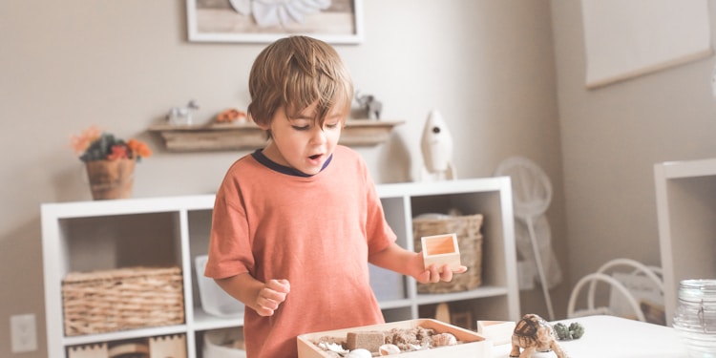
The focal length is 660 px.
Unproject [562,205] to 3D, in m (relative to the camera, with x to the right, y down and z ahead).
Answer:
(0.86, 0.11, 2.77)

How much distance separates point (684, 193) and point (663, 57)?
0.65 m

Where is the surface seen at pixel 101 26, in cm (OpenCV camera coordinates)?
(-90, -54, 233)

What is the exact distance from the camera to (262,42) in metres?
2.46

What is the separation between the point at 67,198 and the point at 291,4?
1.06 meters

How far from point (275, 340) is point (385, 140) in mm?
1570

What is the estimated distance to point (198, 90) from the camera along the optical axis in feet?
7.89

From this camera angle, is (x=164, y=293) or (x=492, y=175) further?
(x=492, y=175)

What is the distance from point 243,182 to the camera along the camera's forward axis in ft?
3.50

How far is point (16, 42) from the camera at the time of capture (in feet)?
7.41

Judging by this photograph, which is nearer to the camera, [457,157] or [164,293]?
[164,293]

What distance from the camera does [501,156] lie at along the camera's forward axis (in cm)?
272

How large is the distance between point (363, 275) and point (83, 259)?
1475 mm

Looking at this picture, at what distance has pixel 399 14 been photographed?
8.68 ft

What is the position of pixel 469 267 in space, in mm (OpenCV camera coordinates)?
(386, 308, 2297)

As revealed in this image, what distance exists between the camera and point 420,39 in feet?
8.74

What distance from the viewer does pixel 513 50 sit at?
2.76 meters

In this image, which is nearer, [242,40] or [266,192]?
[266,192]

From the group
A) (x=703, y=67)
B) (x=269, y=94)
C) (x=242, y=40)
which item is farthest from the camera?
(x=242, y=40)

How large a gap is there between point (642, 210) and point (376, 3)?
1257 millimetres

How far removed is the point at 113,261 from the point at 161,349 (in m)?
0.43

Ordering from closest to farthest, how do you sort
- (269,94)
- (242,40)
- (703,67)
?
(269,94) < (703,67) < (242,40)

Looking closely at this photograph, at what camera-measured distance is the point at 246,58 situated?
2.46 meters
